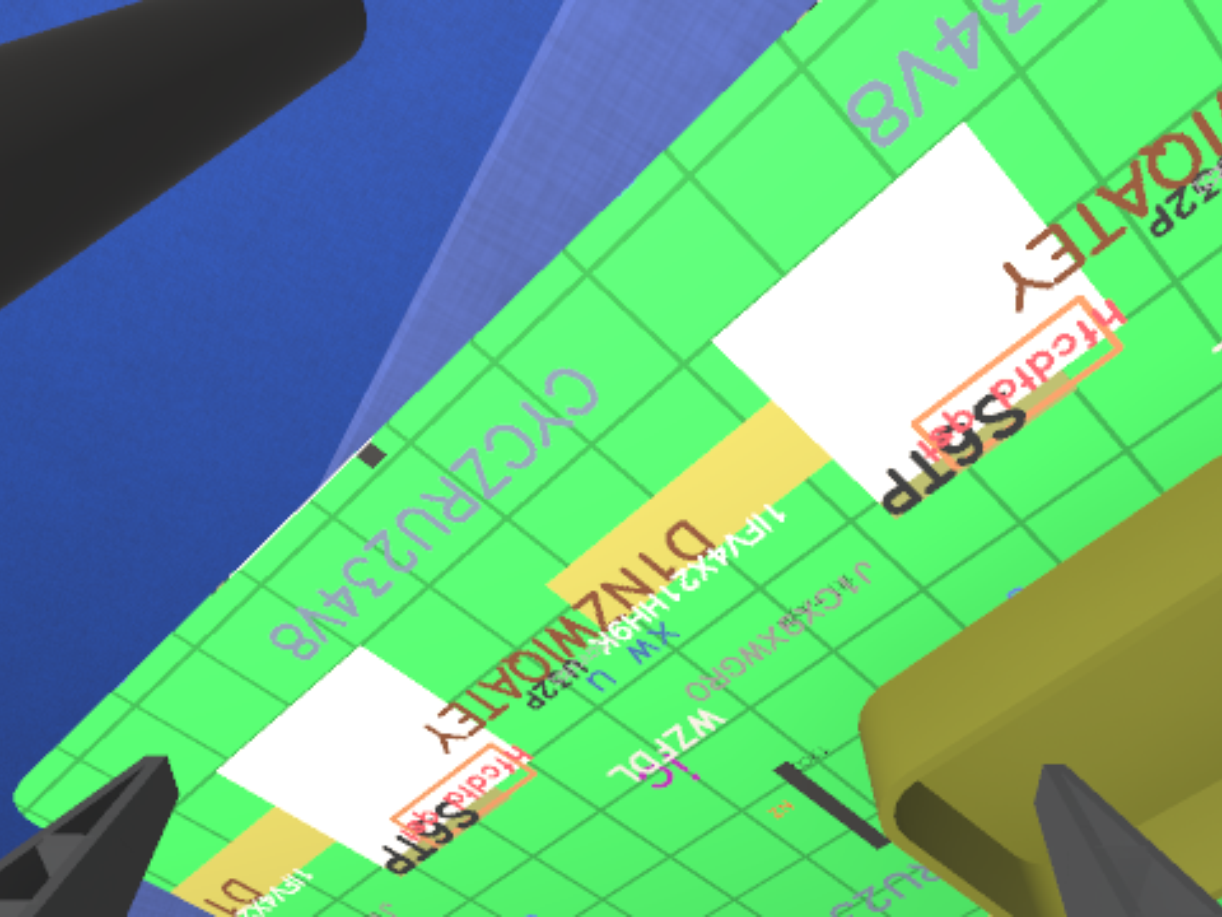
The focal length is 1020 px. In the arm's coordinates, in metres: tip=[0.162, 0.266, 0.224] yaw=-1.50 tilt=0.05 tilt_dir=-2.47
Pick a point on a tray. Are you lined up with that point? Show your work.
Tray: pixel (1197, 704)
Where the gripper would land: (628, 344)
Offset right in the image: about 0.159 m
Offset up in the image: about -0.111 m
Image right, in the arm's axes = (cos(yaw), sin(yaw)) = (cos(-1.50), sin(-1.50)) = (0.071, -0.997)
Image up, in the arm's axes = (-sin(yaw), cos(yaw)) = (0.997, 0.071)
Move = offset right * image right + offset up * image up = 0.159 * (0.071, -0.997) + (-0.111) * (0.997, 0.071) = (-0.099, -0.166) m
New position = tip + move = (0.162, 0.266) + (-0.099, -0.166) = (0.063, 0.100) m
Distance to move = sqrt((-0.099)^2 + (-0.166)^2) = 0.193 m
Lined up (within 0.02 m)? 0.193 >= 0.02, so no
